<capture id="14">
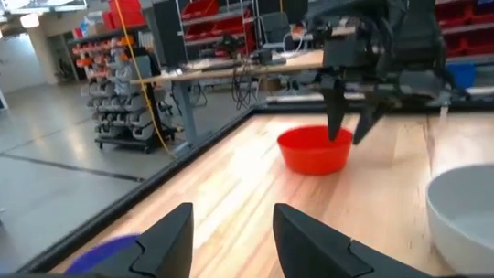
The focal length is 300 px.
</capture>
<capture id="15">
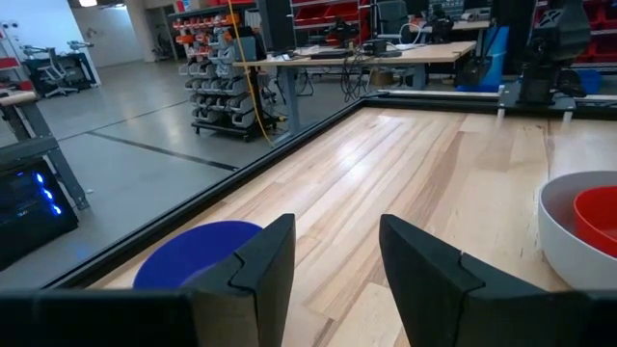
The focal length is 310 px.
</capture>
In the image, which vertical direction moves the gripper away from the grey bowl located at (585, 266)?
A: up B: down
A
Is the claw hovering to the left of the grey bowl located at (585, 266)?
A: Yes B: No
A
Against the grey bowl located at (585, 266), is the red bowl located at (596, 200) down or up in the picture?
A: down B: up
B
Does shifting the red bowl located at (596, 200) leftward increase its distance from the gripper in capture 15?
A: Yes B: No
B
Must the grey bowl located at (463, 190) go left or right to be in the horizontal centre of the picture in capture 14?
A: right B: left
B
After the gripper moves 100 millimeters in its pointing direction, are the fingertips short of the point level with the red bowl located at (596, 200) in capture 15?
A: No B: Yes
B
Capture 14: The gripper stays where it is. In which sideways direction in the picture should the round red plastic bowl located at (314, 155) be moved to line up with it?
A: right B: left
B
